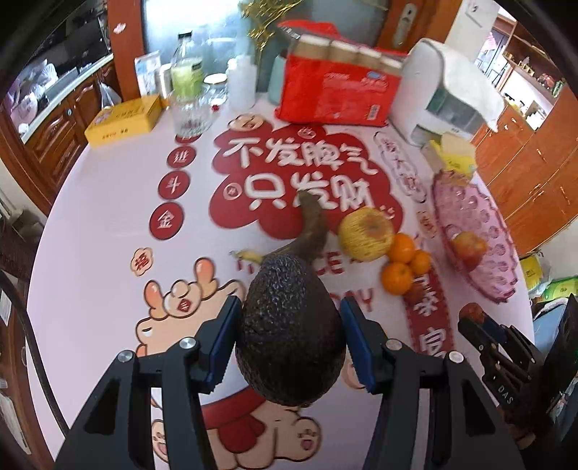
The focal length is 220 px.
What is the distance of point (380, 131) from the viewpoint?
474 millimetres

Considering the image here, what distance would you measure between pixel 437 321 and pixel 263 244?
288 mm

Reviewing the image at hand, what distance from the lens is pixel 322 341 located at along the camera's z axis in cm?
8.3

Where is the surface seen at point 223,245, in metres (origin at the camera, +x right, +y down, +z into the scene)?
(-0.083, 0.000, 0.278)

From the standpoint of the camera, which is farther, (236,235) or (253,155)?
(253,155)

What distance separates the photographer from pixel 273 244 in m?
0.290

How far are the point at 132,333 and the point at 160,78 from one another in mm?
508

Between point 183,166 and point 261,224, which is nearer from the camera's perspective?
point 261,224

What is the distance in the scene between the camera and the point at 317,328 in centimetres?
8.6

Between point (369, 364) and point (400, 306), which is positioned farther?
point (400, 306)

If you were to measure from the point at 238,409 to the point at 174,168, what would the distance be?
1.195ft

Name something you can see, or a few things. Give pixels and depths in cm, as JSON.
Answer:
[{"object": "apple", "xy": [469, 248], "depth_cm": 27.5}]

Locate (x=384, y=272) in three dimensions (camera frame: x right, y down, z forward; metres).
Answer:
(0.128, 0.036, 0.271)

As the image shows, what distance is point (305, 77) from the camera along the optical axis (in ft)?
1.067

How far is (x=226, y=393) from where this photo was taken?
0.199 meters

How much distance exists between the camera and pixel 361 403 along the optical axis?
0.210 metres

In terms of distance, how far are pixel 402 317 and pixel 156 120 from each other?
0.608 m

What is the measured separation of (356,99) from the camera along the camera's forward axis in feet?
1.268
